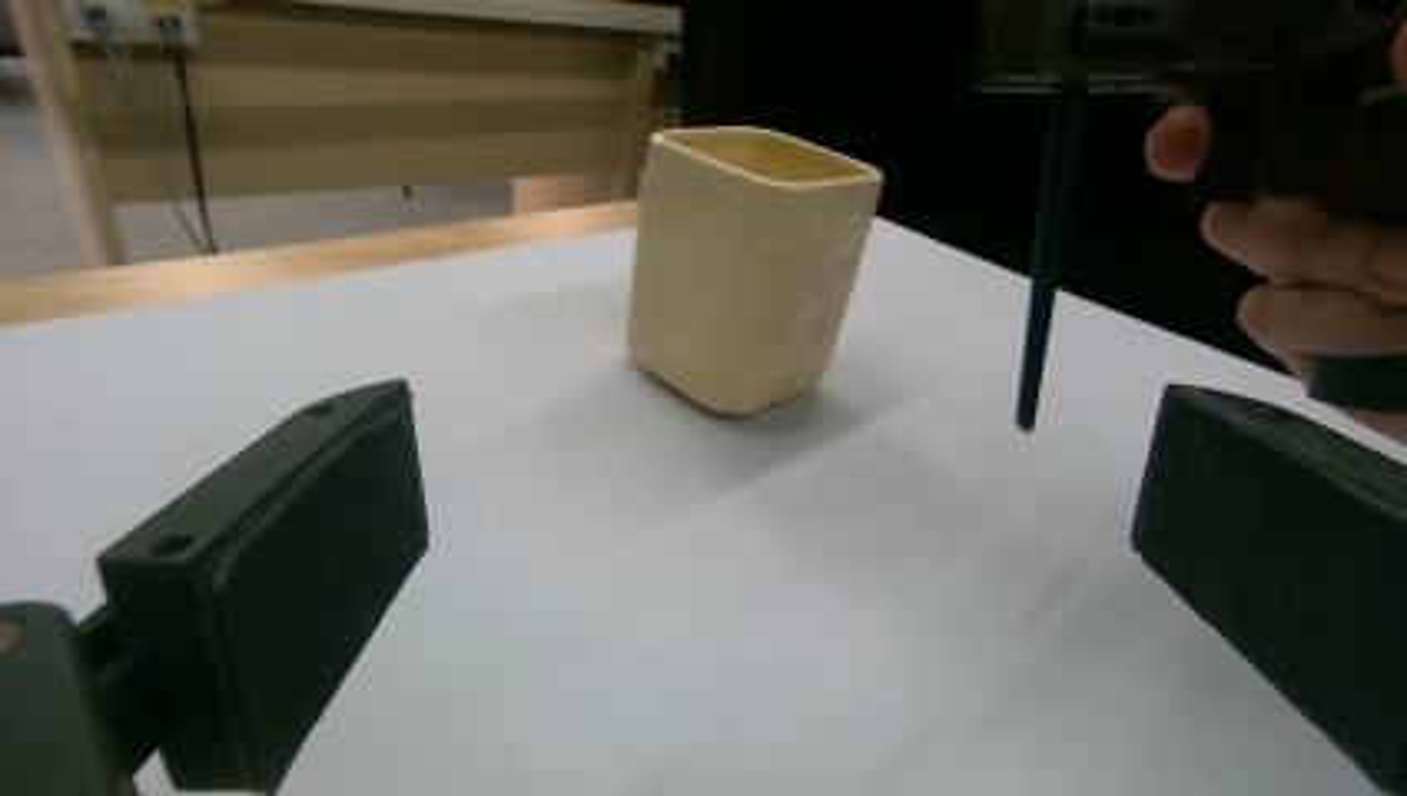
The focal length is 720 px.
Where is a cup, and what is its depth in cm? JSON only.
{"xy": [758, 203], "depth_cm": 27.7}
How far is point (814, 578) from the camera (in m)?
0.26
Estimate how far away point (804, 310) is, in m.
0.31
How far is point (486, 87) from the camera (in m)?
1.64
